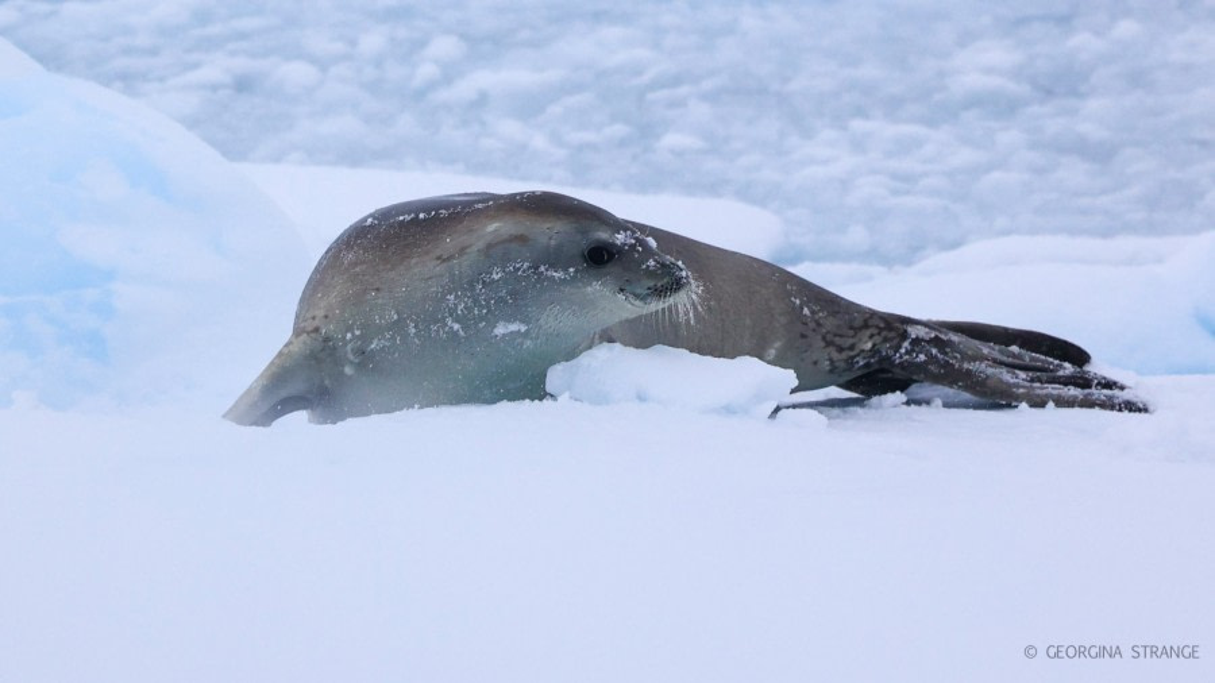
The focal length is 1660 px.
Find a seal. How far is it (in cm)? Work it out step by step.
Location: (589, 293)
Opposite edges: (305, 300), (1142, 408)
Span in pixels = √((1142 - 305)² + (408 - 300)²) = 844 px
Physical span ≈ 180.0 cm
Depth = focal length × physical span / span in pixels = 1660 × 180.0 / 844 = 354.0 cm
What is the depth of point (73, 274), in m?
5.147
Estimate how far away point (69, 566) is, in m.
2.149
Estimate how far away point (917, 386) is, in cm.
443.1
